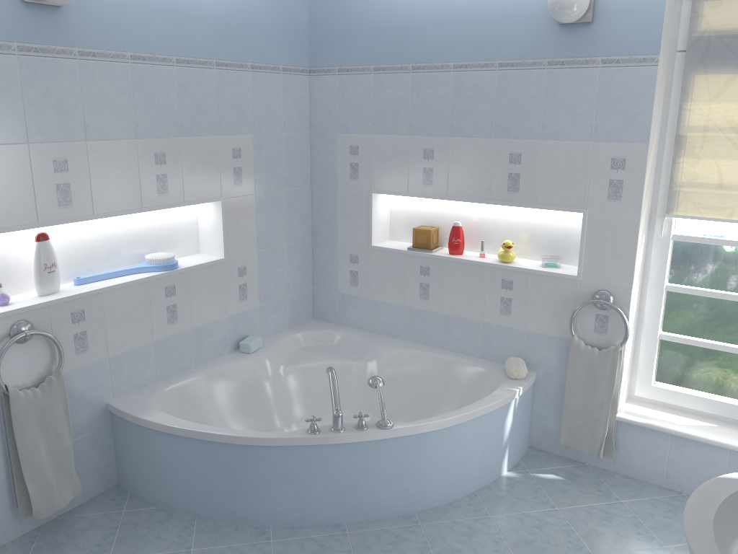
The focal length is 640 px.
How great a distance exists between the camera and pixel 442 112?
3.44m

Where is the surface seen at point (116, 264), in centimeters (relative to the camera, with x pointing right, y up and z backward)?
(-126, 6, -319)

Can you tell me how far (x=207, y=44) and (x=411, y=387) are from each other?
84.5 inches

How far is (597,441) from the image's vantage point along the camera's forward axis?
10.6 ft

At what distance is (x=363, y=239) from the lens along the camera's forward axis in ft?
12.8

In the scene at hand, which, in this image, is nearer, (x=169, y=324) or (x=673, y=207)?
(x=673, y=207)

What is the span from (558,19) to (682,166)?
2.95ft

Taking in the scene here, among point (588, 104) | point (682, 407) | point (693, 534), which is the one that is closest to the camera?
point (693, 534)

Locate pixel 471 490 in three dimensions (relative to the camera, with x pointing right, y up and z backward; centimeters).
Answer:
(50, -104, -312)

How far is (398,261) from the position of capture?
3.80m

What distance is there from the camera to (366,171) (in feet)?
12.4

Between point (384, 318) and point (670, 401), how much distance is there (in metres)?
1.64

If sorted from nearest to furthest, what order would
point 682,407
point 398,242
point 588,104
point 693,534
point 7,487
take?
point 693,534
point 7,487
point 588,104
point 682,407
point 398,242

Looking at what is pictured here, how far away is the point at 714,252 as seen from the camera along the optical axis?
9.90 feet

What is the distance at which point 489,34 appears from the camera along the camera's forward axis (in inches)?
126

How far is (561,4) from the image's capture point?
278cm

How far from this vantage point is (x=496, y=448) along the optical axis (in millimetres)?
3186

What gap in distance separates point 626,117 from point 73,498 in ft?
10.0

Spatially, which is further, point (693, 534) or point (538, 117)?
point (538, 117)

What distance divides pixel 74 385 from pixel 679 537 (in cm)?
278

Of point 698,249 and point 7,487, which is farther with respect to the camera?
point 698,249

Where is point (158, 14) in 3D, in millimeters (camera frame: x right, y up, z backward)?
(-974, 1218, -2964)

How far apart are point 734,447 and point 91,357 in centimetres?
297
